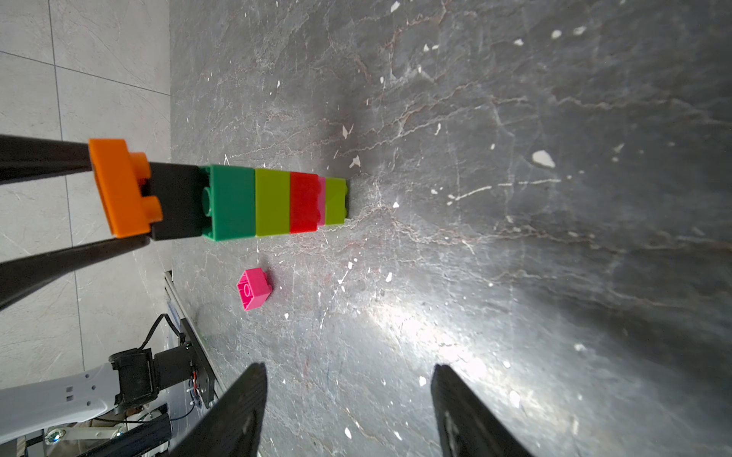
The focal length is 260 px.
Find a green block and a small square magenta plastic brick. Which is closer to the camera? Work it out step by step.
Green block: at (273, 179), depth ≈ 13.4 cm
Small square magenta plastic brick: at (252, 286), depth ≈ 27.3 cm
Compare the depths: 13.4 < 27.3
Closer: green block
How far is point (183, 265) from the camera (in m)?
0.569
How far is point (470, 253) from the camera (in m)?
0.135
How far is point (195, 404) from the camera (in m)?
0.535
